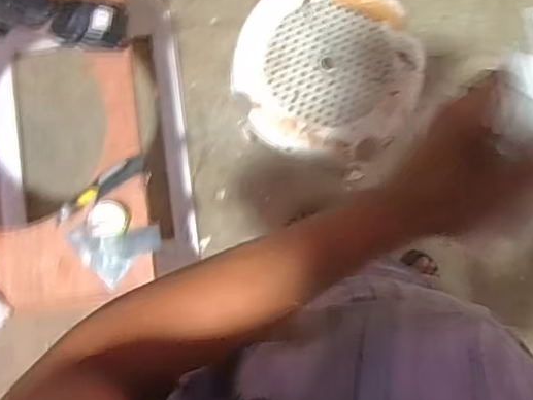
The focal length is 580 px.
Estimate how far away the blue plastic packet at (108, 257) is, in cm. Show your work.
Edge pixels: (69, 241), (161, 241)
Real size ≈ 15.5 cm
Apparent size = 161 - 69 = 92 px
Distance = focal length * real size / apparent size = 580 * 15.5 / 92 = 97.7 cm
